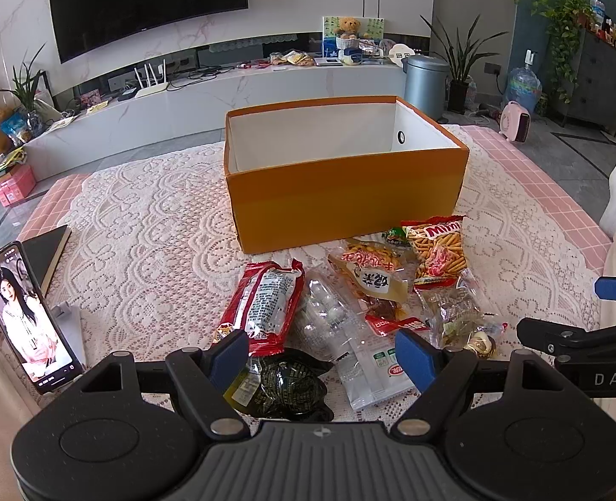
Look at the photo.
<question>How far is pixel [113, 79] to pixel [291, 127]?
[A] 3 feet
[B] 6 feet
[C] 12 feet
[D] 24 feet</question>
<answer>[B] 6 feet</answer>
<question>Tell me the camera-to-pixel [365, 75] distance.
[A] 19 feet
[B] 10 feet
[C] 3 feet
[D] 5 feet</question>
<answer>[D] 5 feet</answer>
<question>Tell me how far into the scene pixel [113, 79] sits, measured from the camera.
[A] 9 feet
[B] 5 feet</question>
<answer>[B] 5 feet</answer>
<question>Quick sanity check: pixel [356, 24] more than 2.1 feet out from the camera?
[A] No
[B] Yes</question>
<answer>[B] Yes</answer>
